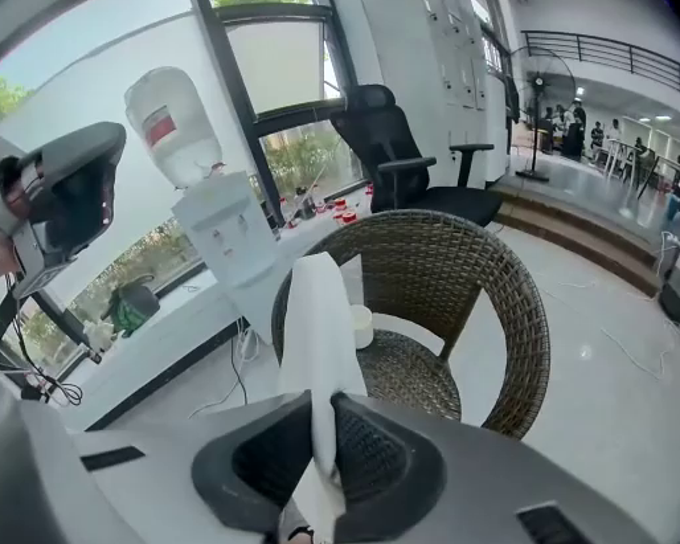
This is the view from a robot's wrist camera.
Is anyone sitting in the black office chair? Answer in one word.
No
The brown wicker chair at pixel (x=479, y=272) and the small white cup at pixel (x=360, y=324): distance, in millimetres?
approximately 287 millimeters
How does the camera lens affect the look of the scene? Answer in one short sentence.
The wide-angle lens makes the scene look curved and tilted.
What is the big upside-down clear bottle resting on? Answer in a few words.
A white water dispenser
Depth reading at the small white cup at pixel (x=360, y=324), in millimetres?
approximately 482 millimeters
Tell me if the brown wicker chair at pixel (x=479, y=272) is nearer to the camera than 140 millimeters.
no
